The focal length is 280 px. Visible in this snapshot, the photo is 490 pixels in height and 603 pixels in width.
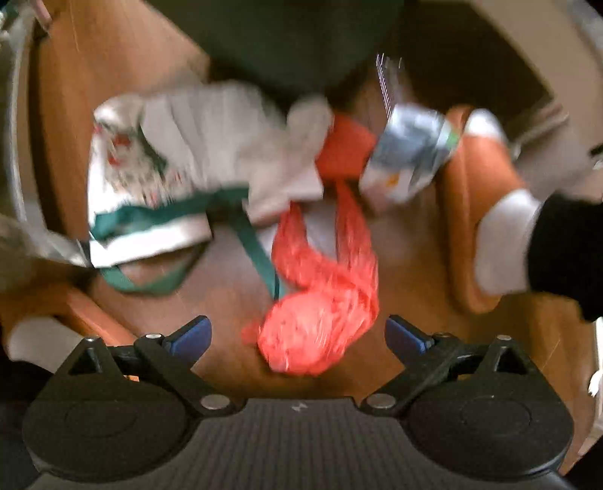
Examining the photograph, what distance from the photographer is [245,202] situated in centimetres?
23.1

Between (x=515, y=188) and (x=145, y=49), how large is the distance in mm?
506

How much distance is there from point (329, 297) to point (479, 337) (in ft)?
0.730

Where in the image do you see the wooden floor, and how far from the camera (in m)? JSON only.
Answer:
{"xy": [226, 279], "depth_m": 0.266}

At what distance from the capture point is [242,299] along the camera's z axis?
0.266m

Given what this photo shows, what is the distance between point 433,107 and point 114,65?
1.497ft

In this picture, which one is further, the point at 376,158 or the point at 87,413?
the point at 376,158

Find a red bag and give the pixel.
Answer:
(320, 302)

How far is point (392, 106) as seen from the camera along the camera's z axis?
0.309 m

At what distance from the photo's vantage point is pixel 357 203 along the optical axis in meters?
0.286

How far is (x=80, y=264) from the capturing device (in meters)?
0.214

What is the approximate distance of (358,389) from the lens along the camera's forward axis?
0.887 feet

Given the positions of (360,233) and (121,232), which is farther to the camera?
(360,233)

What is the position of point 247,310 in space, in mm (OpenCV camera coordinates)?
(-50, 57, 265)

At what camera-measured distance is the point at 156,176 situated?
0.251 m

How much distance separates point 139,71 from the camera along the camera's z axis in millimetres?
276

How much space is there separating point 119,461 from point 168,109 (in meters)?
0.253

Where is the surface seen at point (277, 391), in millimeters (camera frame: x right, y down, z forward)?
(-21, 141, 260)

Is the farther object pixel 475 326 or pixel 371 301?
pixel 475 326
